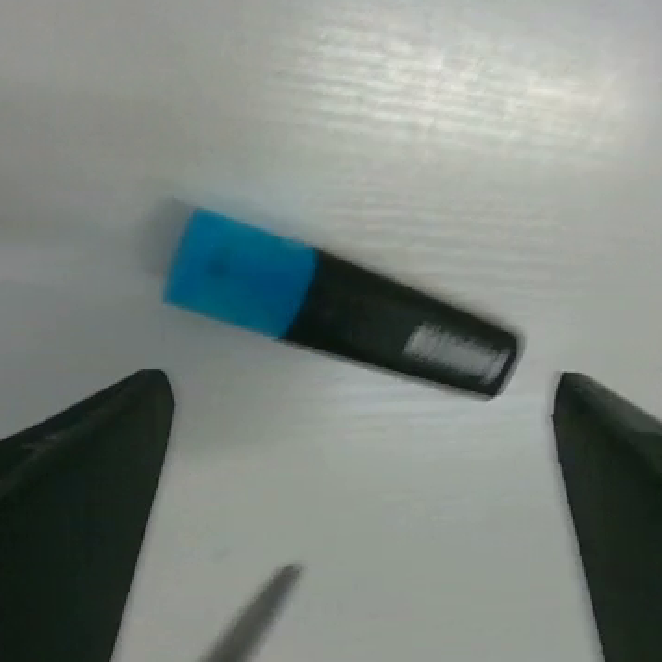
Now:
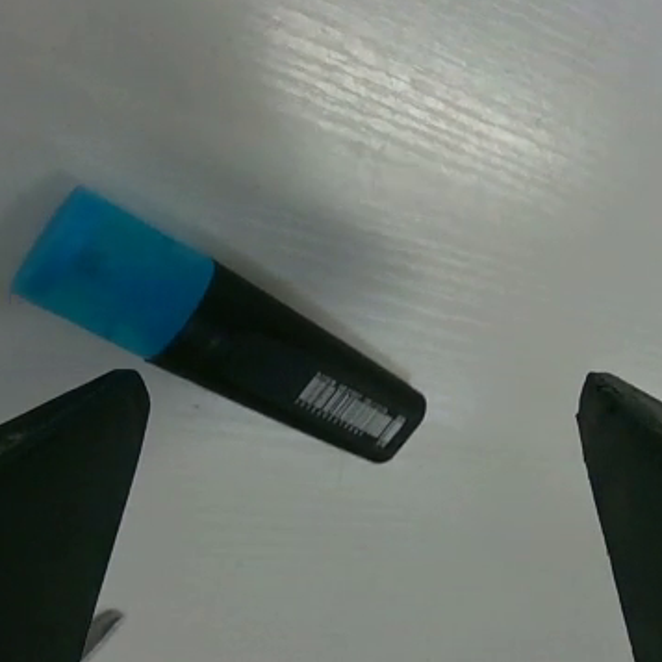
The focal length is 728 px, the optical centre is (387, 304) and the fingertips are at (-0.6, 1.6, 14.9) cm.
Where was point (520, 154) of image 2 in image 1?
[556, 103]
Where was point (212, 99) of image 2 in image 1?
[284, 115]
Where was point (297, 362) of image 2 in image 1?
[400, 321]
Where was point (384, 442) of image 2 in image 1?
[489, 379]
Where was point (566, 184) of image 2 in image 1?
[605, 121]
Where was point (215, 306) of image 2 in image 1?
[322, 286]
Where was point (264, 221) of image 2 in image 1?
[348, 207]
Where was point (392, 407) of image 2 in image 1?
[492, 347]
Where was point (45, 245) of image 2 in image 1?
[181, 260]
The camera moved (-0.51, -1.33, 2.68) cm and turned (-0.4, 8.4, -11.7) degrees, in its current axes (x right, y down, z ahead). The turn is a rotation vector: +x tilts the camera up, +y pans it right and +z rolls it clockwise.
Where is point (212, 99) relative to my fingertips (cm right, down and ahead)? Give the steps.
In image 1: (284, 115)
Lens distortion: small
Corrected for the turn = (284, 115) rotated by (0.4, -8.4, 11.7) degrees = (215, 76)
Shift in y = 76 - 99 = -23 px
Pixels from centre = 76 - 304 = -228 px
Depth = (focal length * move down - pixels from centre * move ahead) / shift = (728 * (-1.33) - (-228) * 2.68) / (-23) = (-968.24 - (-611.04)) / (-23) = -357.2 / (-23) = 15.5 cm
Right of the camera = (x - centre x) * depth / focal length = (212 - 387) * 15.5 / 728 = -3.7 cm
Down from the camera = (y - centre y) * depth / focal length = (99 - 304) * 15.5 / 728 = -4.4 cm
Offset = (right, down, depth) - fingertips = (-3.7, -4.4, 15.5) - (-0.6, 1.6, 14.9) = (-3.1, -6.0, 0.6) cm
Between the fingers? no
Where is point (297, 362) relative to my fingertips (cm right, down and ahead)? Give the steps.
In image 1: (400, 321)
Lens distortion: small
Corrected for the turn = (400, 321) rotated by (0.4, -8.4, 11.7) degrees = (290, 307)
Shift in y = 307 - 362 = -55 px
Pixels from centre = 307 - 304 = 3 px
Depth = (focal length * move down - pixels from centre * move ahead) / shift = (728 * (-1.33) - 3 * 2.68) / (-55) = (-968.24 - 8.04) / (-55) = -976.28 / (-55) = 17.8 cm
Right of the camera = (x - centre x) * depth / focal length = (297 - 387) * 17.8 / 728 = -2.2 cm
Down from the camera = (y - centre y) * depth / focal length = (362 - 304) * 17.8 / 728 = 1.4 cm
Offset = (right, down, depth) - fingertips = (-2.2, 1.4, 17.8) - (-0.6, 1.6, 14.9) = (-1.6, -0.2, 2.9) cm
Between the fingers? no
